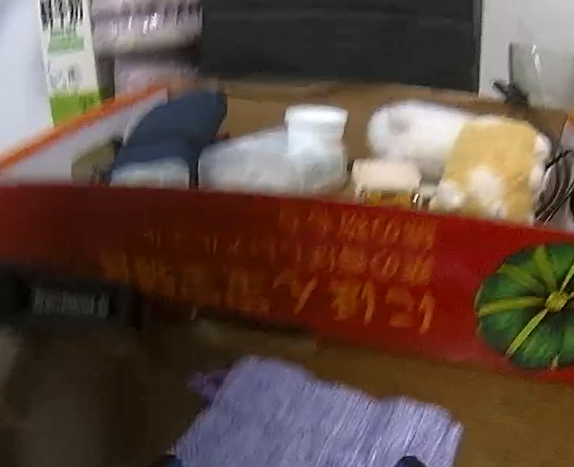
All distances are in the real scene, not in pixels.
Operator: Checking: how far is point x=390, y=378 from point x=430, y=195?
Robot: 5.7 inches
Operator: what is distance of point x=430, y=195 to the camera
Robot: 12.7 inches
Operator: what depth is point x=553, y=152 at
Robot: 12.4 inches
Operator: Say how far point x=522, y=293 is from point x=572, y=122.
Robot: 8.4 inches
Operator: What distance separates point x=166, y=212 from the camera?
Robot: 8.8 inches
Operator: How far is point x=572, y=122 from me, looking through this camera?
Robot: 13.5 inches
